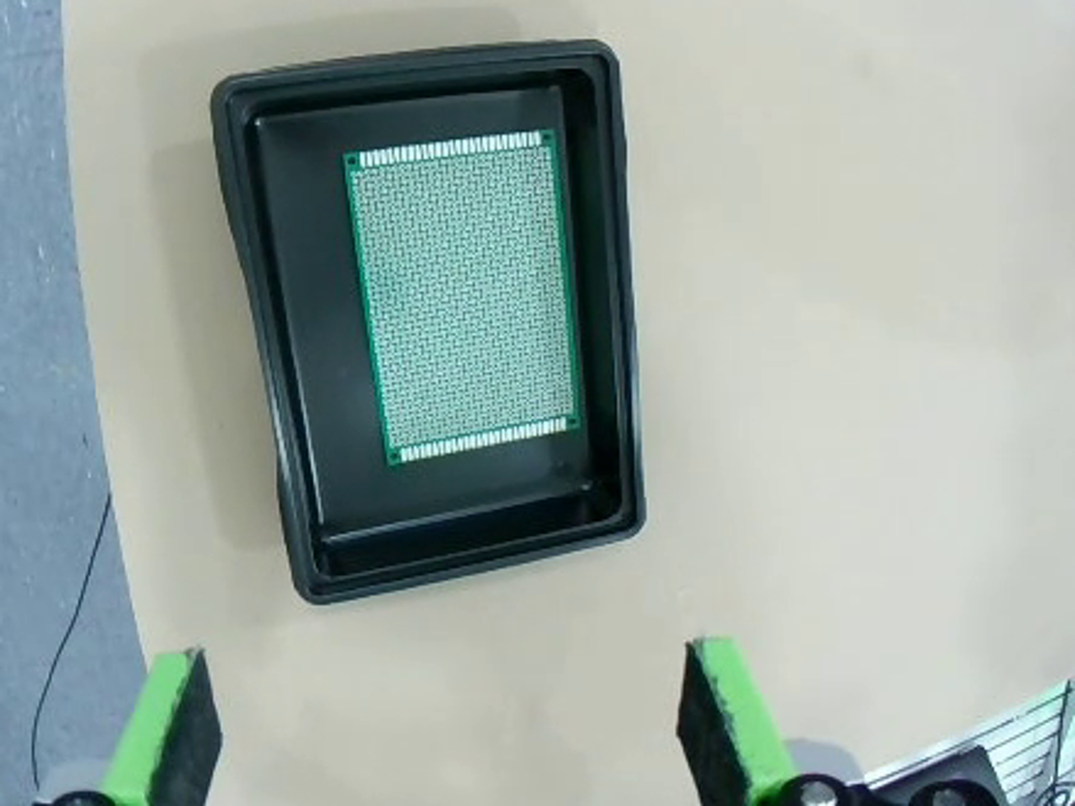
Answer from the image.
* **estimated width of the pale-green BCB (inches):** 3.2
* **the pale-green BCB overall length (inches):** 4.7
